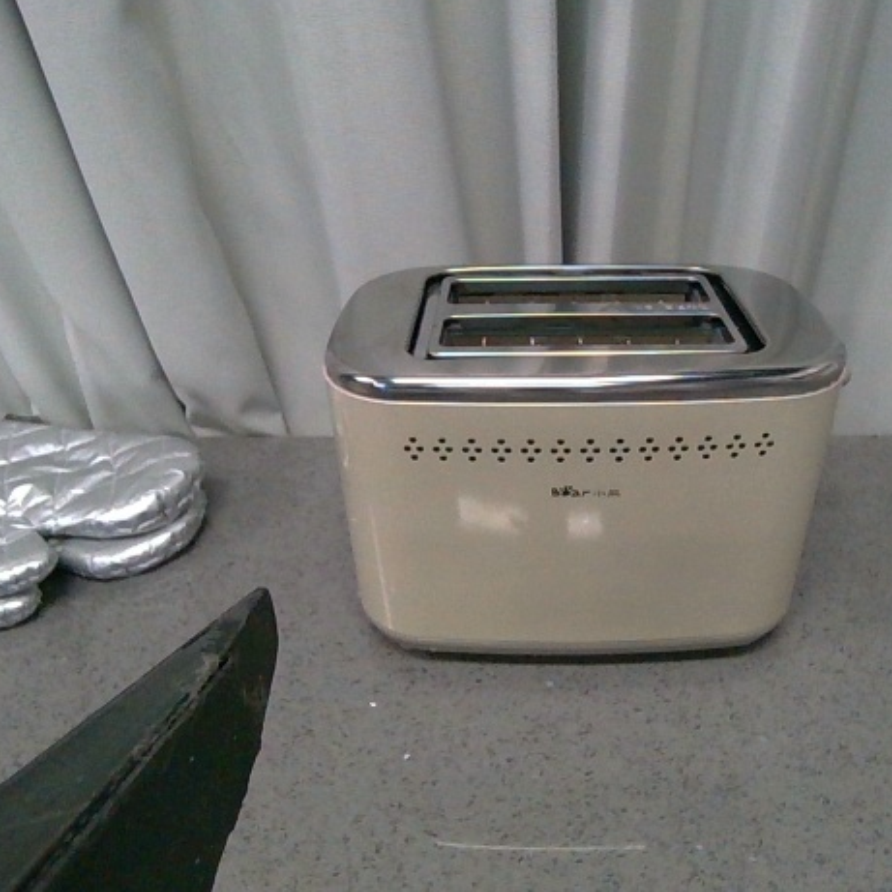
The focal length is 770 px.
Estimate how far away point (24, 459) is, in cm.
55.0
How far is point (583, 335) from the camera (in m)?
0.39
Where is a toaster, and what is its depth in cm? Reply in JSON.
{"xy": [583, 447], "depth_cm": 34.8}
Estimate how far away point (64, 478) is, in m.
0.53
